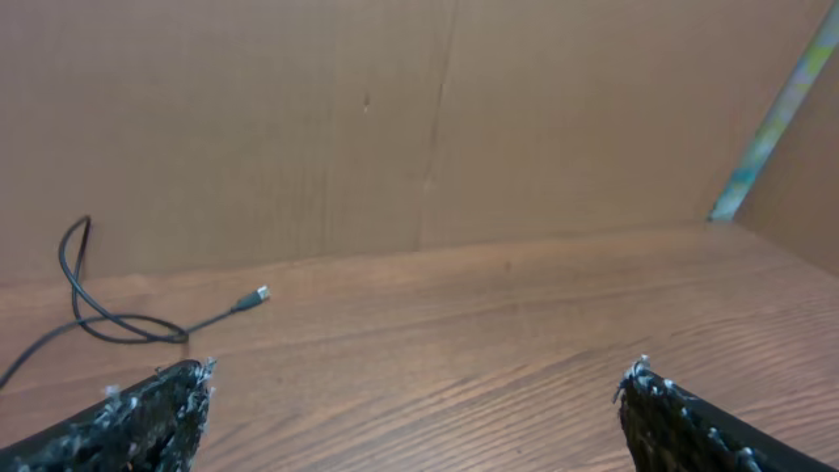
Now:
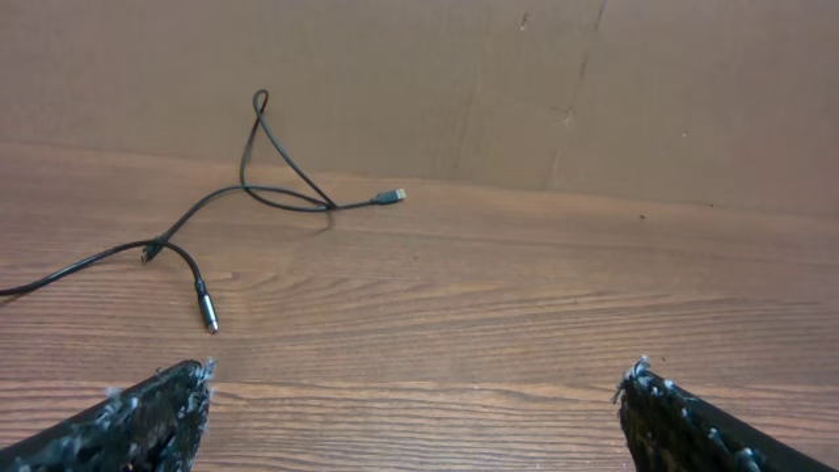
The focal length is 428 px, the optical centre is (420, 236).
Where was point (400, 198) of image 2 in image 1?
[263, 298]
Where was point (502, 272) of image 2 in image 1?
[370, 377]
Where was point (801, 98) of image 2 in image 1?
[629, 137]
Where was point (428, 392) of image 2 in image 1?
out of view
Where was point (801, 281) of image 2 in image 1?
[640, 313]
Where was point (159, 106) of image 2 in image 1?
out of view
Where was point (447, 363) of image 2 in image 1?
out of view
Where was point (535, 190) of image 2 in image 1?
[407, 251]
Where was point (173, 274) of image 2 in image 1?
out of view
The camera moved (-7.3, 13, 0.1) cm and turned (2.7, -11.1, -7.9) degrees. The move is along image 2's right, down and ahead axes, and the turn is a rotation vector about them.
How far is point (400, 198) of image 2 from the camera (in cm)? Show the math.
Same point in image 1: (263, 298)
Lens distortion: small
Without the rotation = (263, 298) rotated by (-2.7, 11.1, 7.9) degrees = (343, 299)
Disparity in y = 299 - 198 = 101 px
Pixels from centre = 299 - 236 = 63 px
Depth = (focal length · move down - pixels from centre · move ahead) / disparity = (428 · 13 - 63 · 0.1) / 101 = (5564 - 6.3) / 101 = 5557.7 / 101 = 55.0 cm
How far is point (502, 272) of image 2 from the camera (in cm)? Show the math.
Same point in image 1: (370, 377)
Lens distortion: small
Without the rotation = (370, 377) rotated by (-2.7, 11.1, 7.9) degrees = (432, 396)
Disparity in y = 396 - 272 = 124 px
Pixels from centre = 396 - 236 = 160 px
Depth = (focal length · move down - pixels from centre · move ahead) / disparity = (428 · 13 - 160 · 0.1) / 124 = (5564 - 16) / 124 = 5548 / 124 = 44.7 cm
